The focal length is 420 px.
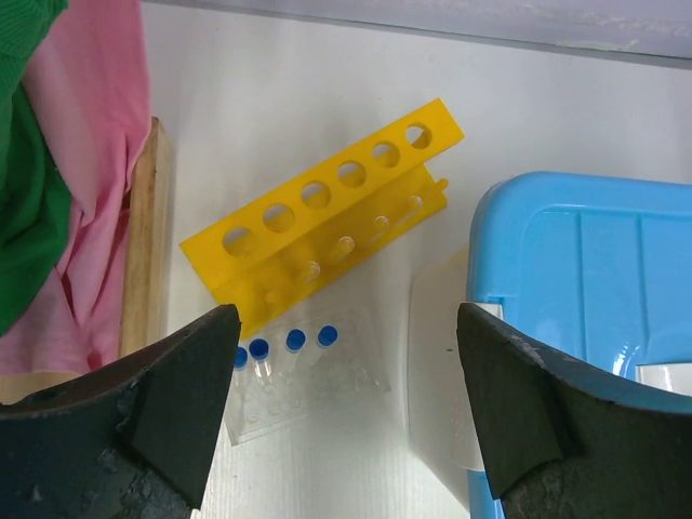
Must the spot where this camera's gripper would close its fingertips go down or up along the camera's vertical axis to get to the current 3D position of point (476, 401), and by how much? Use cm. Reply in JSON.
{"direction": "down", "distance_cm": 2.4}

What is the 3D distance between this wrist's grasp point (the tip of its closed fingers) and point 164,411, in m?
0.072

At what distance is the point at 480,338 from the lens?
0.122 metres

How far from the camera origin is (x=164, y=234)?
13.78 inches

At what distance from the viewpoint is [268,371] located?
36.3cm

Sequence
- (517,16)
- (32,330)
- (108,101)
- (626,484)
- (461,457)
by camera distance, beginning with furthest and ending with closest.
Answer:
1. (517,16)
2. (32,330)
3. (108,101)
4. (461,457)
5. (626,484)

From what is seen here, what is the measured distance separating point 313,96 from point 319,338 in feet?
0.805

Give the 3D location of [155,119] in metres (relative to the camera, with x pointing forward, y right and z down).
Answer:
(0.326, -0.154, -0.108)

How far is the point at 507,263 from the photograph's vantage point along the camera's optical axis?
0.726ft

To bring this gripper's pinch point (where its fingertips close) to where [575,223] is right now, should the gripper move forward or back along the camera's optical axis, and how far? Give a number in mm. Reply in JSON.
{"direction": "forward", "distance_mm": 87}

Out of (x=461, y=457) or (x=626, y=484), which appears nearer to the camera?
(x=626, y=484)

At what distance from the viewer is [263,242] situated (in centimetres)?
29.3

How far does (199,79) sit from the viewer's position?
39.3cm

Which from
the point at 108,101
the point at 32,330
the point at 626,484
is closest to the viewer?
the point at 626,484

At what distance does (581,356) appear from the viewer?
224 millimetres

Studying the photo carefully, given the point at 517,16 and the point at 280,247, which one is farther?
the point at 517,16

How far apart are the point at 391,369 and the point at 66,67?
0.319 m

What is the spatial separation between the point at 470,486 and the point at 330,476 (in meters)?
0.179

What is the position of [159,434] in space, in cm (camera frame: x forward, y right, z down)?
(8.7, -4.0, 3.7)

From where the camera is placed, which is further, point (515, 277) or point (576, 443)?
point (515, 277)

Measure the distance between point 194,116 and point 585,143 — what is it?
41.8cm

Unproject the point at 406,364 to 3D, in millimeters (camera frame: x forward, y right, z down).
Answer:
(388, 49, 98)

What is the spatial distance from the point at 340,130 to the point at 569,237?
25.1 centimetres

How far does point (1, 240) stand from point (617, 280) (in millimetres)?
395

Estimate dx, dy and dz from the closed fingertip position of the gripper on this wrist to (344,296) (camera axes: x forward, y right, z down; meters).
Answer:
(0.238, -0.005, 0.016)

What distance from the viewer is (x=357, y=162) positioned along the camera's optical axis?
31.7 centimetres

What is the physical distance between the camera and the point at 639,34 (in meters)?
0.498
